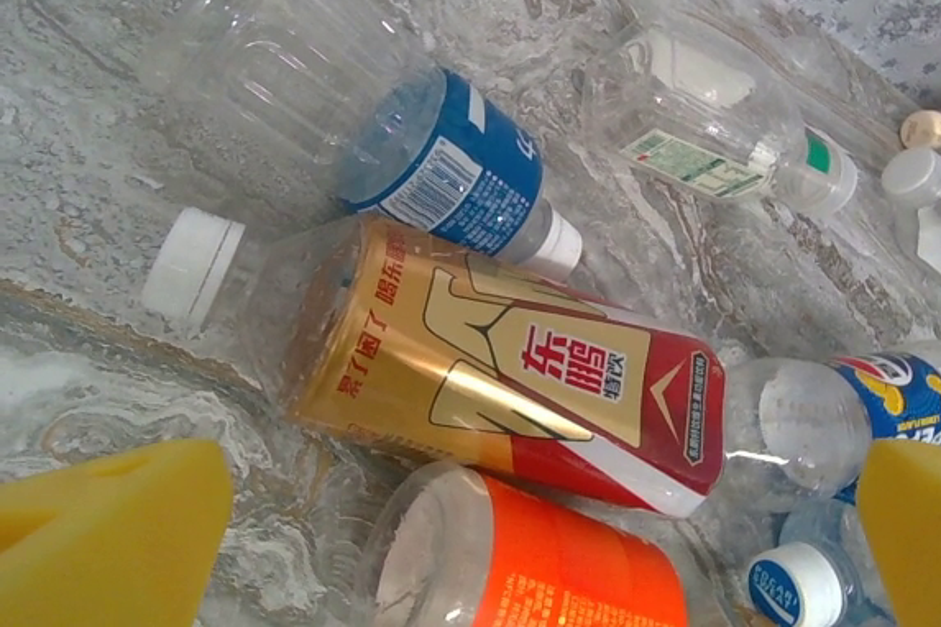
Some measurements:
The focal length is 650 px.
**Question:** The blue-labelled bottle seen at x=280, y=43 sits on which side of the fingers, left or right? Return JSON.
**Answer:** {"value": "left"}

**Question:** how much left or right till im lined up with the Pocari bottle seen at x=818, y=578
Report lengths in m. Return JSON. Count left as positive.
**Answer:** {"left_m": -0.108}

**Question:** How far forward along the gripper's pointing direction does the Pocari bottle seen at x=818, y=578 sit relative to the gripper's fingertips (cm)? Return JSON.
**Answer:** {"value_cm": 9.7}

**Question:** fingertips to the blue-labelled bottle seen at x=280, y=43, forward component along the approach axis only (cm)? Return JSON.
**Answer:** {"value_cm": 18.7}

